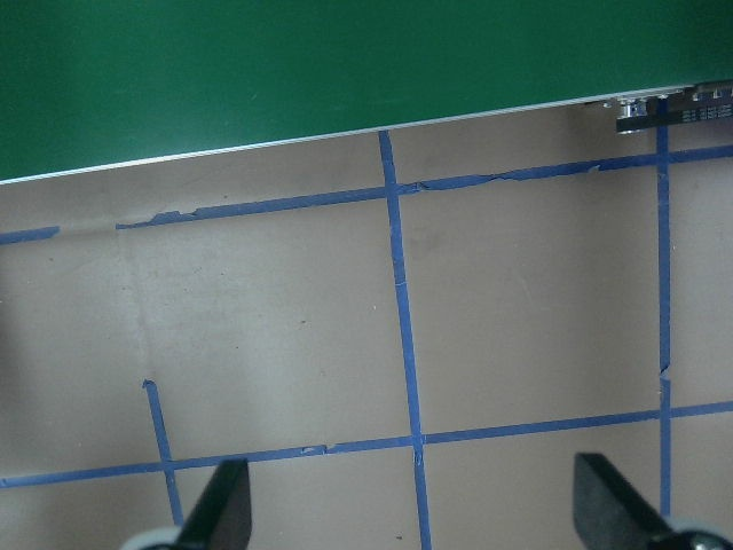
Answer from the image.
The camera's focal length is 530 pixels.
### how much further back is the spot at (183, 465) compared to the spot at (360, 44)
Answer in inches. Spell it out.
six inches

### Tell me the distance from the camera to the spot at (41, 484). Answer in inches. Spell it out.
twenty-one inches

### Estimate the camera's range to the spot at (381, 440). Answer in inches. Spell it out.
twenty inches

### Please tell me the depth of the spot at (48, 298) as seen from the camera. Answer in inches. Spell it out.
nineteen inches

